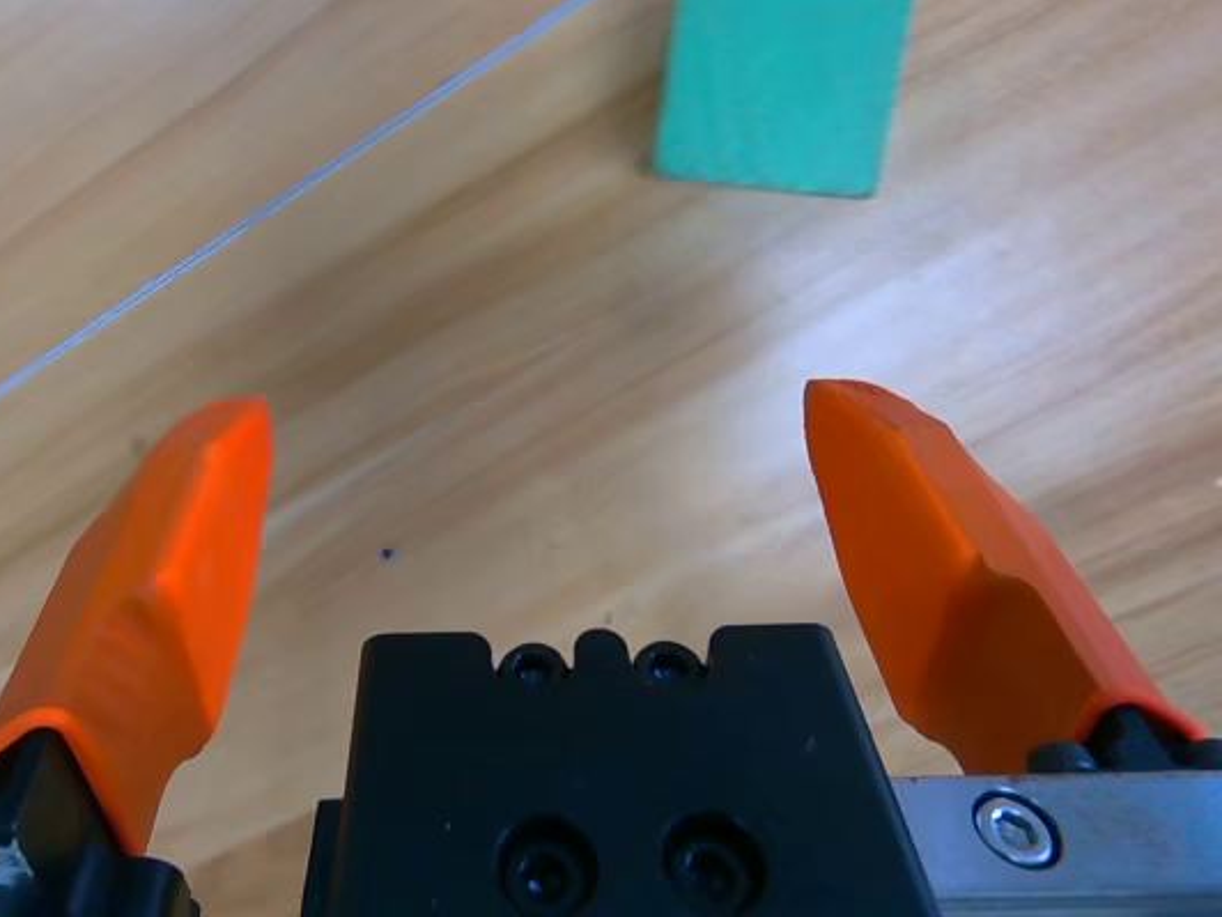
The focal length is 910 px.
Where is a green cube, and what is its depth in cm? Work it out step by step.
Pixel: (786, 72)
Endpoints: (664, 57), (897, 84)
Span in pixels = √((897 − 664)² + (84 − 57)²) = 235 px
Physical span ≈ 4.1 cm
Depth = focal length × physical span ÷ span in pixels = 910 × 4.1 ÷ 235 = 15.9 cm
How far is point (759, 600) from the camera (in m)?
0.223
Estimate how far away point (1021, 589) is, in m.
0.088
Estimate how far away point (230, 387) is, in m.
0.231
